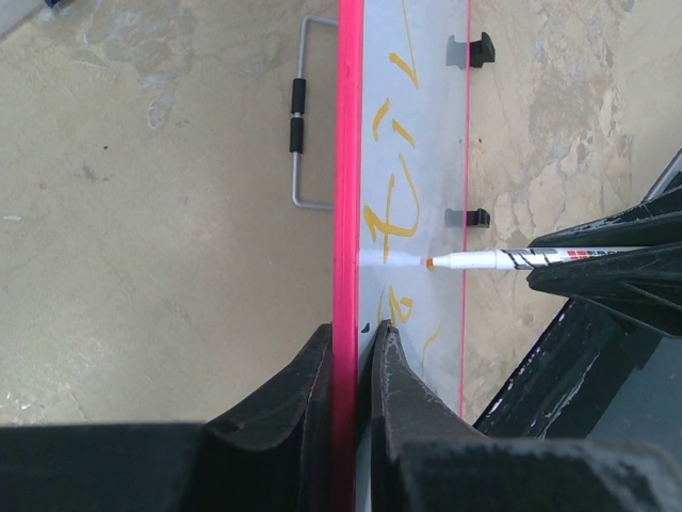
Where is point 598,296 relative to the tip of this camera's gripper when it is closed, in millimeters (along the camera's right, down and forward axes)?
(109, -8, 46)

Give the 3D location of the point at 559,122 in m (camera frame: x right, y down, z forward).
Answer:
(0.223, -0.136, 0.447)

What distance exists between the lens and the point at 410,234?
0.175m

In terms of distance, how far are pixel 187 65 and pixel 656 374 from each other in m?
0.558

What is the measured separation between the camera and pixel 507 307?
0.429 m

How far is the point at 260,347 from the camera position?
0.359 metres

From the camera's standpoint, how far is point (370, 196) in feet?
0.424

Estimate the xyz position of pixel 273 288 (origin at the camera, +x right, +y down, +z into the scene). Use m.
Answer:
(-0.052, 0.025, 0.361)

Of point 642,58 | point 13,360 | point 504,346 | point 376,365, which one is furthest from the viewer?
point 642,58

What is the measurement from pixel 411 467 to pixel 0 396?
36.4cm

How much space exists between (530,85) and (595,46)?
102mm

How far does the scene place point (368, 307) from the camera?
0.128 metres

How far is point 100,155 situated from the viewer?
327mm

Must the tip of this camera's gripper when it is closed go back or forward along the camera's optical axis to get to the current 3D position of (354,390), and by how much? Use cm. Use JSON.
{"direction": "back", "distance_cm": 3.3}

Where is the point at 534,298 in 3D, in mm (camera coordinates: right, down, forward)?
(192, 42, 438)

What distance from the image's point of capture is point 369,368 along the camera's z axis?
0.124 m

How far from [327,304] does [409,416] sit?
295 mm

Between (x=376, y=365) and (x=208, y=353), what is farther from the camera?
(x=208, y=353)

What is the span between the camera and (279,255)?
0.363 m

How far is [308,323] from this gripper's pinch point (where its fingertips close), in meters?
0.225

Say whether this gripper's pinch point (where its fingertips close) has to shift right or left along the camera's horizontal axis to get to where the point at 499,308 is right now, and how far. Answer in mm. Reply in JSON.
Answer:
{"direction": "right", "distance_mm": 146}

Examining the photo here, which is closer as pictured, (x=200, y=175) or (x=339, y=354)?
(x=339, y=354)

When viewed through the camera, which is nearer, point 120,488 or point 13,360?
point 120,488

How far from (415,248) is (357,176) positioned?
0.070 m

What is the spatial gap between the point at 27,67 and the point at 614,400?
0.586 metres

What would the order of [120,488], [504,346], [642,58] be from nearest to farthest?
1. [120,488]
2. [504,346]
3. [642,58]

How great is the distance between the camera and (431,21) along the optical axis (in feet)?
0.709
